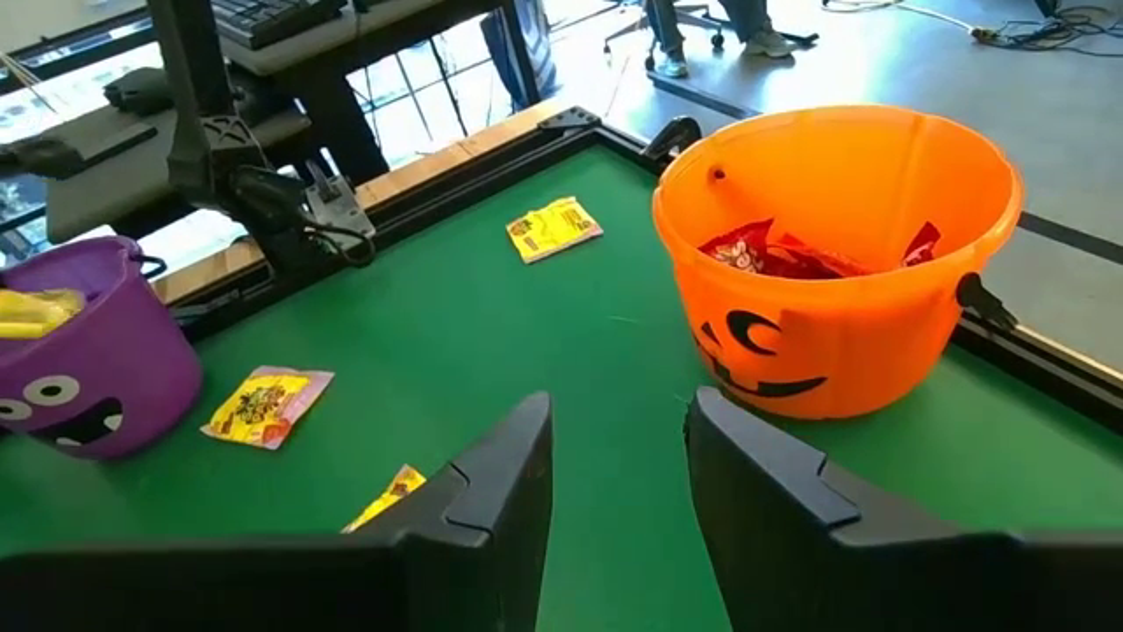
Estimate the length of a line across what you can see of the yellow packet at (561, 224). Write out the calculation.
Actual size ≈ 7.7 cm
Edge pixels: (515, 243), (587, 214)
Size in pixels = √((587 − 515)² + (243 − 214)²) = 78 px
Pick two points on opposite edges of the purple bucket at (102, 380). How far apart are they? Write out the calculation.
Actual size ≈ 18.0 cm
Edge pixels: (100, 239), (100, 459)
Size in pixels = 459 − 239 = 220 px
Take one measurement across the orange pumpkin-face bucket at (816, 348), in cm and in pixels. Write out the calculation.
Actual size ≈ 18.5 cm
Edge pixels: (807, 111), (903, 395)
Size in pixels = √((903 − 807)² + (395 − 111)²) = 300 px
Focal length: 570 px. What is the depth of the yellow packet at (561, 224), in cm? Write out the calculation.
Distance = focal length × actual size / size in pixels = 570 × 7.7 / 78 = 56.3 cm
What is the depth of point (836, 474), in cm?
7.1
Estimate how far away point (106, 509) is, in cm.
43.0
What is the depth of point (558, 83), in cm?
331.2
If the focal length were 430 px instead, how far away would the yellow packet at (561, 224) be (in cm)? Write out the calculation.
Distance = focal length × actual size / size in pixels = 430 × 7.7 / 78 = 42.4 cm
